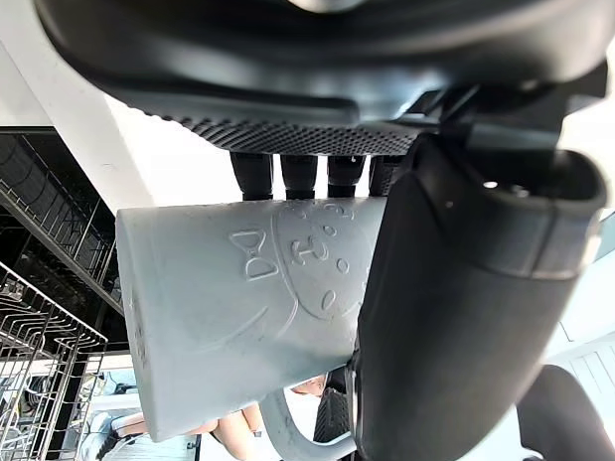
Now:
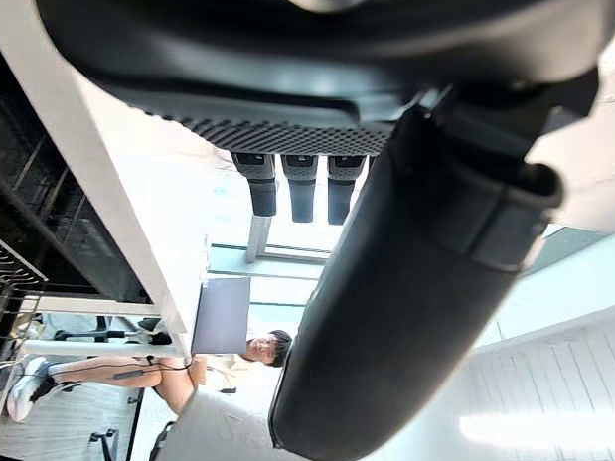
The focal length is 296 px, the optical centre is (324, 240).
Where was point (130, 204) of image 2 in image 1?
hidden
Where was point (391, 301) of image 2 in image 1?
on the gripper
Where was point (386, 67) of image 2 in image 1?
on the gripper
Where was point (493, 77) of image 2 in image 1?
on the gripper
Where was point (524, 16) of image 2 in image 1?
on the gripper
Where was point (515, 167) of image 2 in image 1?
on the gripper
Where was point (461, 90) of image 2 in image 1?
on the gripper
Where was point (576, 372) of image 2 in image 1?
out of view
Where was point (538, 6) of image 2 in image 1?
on the gripper
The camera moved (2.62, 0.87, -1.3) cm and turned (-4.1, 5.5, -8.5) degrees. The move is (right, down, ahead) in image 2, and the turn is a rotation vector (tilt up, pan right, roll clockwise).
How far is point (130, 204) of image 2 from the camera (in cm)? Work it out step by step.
Same point in image 1: hidden, so can't triangulate
Depth ~ 33.5 cm
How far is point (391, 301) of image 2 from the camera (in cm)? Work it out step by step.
Same point in image 1: it moves with the camera, so can't triangulate
Depth ~ 5.7 cm
